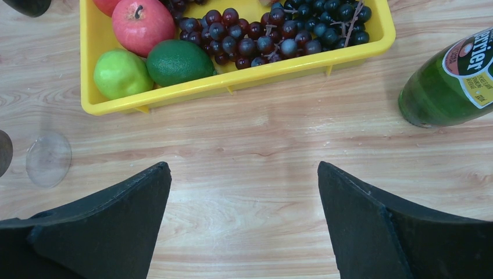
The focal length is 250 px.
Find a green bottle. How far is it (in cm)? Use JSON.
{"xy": [446, 98], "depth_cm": 20.9}
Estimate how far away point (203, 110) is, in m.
0.35
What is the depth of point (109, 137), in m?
0.37
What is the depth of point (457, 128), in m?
0.28
